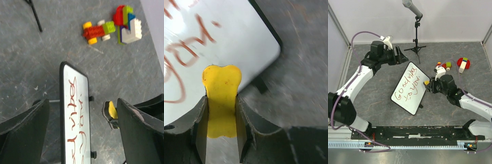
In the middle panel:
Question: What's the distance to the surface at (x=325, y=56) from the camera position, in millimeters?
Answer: About 233 mm.

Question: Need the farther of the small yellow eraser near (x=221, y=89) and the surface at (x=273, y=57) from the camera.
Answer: The surface at (x=273, y=57).

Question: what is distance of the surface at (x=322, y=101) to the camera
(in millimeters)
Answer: About 225 mm.

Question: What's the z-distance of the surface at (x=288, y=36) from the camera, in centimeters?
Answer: About 25 cm.

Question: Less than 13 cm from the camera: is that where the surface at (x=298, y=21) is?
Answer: No.

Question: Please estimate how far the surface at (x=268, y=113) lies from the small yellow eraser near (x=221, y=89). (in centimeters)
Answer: About 12 cm.

